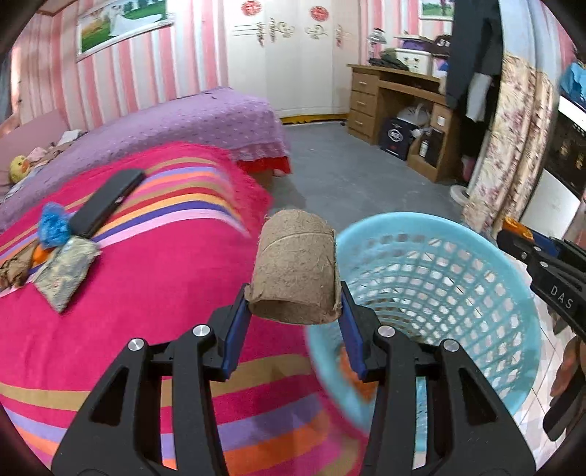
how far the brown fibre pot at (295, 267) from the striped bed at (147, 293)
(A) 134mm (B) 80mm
(A) 134mm
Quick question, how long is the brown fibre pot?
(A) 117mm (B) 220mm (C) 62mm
(C) 62mm
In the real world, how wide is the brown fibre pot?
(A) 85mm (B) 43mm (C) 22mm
(B) 43mm
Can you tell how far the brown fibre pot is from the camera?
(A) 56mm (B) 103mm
(B) 103mm
